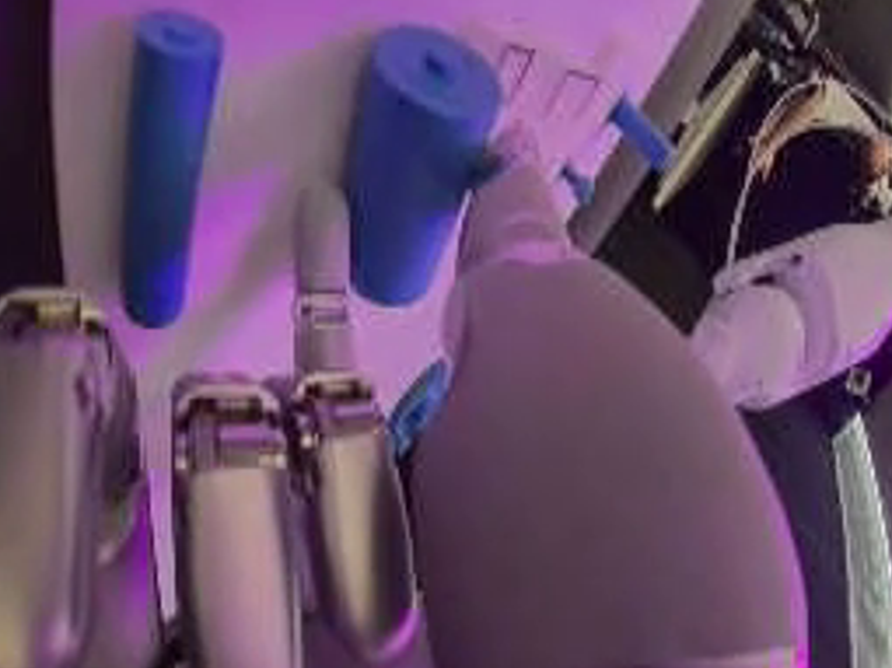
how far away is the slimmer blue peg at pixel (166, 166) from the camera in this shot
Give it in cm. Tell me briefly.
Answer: The range from the camera to the slimmer blue peg at pixel (166, 166) is 6.9 cm.
